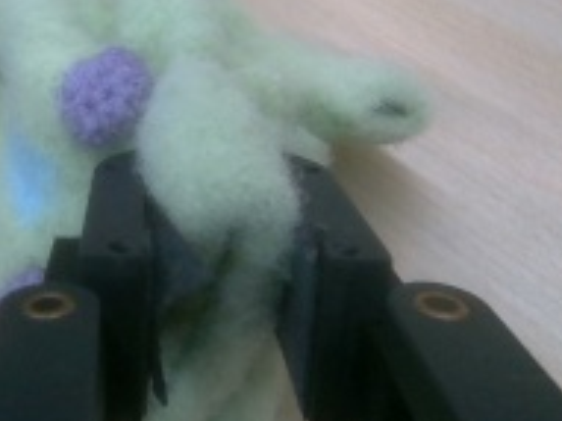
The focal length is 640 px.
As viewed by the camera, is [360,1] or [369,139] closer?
[369,139]

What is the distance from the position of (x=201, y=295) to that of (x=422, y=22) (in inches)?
4.11

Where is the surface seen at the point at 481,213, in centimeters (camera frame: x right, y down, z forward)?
(4.0, 0.0, 14.5)

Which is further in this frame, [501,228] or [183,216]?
[501,228]

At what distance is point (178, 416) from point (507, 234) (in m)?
0.083

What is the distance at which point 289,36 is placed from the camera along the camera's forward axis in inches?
6.49

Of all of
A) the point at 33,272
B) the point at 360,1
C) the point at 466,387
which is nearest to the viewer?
the point at 466,387

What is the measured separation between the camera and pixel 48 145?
0.087 m

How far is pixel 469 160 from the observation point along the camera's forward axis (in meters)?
0.149

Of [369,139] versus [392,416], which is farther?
[369,139]

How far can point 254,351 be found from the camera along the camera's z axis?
3.51 inches

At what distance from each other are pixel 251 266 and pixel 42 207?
3.3 cm

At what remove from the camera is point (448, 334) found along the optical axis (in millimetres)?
69

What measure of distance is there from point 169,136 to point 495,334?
0.132ft

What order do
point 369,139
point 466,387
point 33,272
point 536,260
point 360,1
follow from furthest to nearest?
point 360,1
point 536,260
point 369,139
point 33,272
point 466,387

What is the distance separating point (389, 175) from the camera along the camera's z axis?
0.494 feet

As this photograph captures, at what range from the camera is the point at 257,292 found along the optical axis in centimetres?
8.3

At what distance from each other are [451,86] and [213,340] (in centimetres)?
9.5

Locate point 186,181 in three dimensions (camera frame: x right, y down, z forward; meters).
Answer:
(-0.011, -0.003, 0.073)

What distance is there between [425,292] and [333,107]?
0.117ft

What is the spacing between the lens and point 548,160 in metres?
0.146

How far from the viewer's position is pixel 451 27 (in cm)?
15.8

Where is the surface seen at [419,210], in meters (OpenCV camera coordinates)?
(0.029, 0.000, 0.147)
